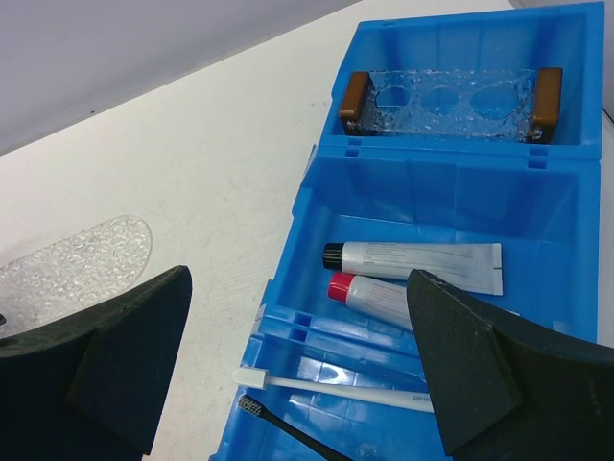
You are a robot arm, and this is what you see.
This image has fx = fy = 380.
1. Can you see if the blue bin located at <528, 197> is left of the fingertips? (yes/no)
no
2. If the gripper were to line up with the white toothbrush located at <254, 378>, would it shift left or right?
left
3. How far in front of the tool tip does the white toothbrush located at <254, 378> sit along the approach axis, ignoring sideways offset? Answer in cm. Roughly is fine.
2cm
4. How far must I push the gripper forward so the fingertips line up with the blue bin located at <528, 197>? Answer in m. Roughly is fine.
0.12m
